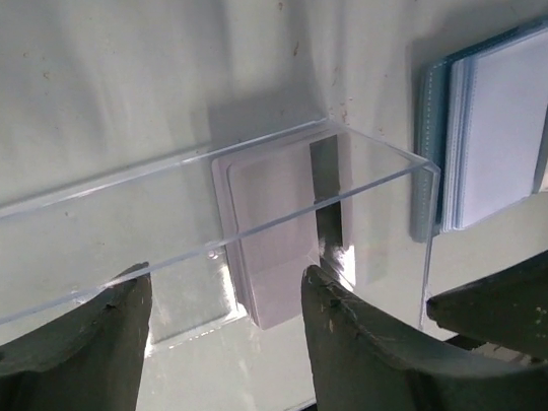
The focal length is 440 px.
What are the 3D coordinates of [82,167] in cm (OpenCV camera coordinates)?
(-7.1, -1.4, 15.5)

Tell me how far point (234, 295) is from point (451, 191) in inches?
4.93

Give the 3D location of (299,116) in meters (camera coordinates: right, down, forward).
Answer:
(0.011, -0.038, 0.190)

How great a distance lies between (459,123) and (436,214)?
0.055 m

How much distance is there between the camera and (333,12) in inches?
6.99

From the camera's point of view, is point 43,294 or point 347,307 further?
point 43,294

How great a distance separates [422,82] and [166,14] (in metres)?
0.120

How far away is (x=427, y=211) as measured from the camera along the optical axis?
25.0 centimetres

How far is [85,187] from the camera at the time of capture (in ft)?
0.521

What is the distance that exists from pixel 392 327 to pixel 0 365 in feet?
0.242

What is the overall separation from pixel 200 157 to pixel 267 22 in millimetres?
57

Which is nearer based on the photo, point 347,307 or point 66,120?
point 347,307

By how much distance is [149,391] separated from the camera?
0.713ft

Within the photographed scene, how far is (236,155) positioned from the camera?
0.183m

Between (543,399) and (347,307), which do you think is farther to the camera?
(347,307)

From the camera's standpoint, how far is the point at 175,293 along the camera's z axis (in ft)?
0.652

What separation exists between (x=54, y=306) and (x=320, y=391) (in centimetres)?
11.7

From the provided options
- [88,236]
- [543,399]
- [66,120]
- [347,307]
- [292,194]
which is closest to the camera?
[543,399]

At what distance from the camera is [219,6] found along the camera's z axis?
0.511 feet

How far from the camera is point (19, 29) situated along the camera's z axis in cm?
12.9

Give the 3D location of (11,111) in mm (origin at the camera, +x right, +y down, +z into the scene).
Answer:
(-87, -31, 137)

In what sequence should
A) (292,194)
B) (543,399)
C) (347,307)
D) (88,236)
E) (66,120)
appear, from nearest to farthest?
(543,399)
(347,307)
(66,120)
(88,236)
(292,194)

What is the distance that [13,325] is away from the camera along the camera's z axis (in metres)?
0.167
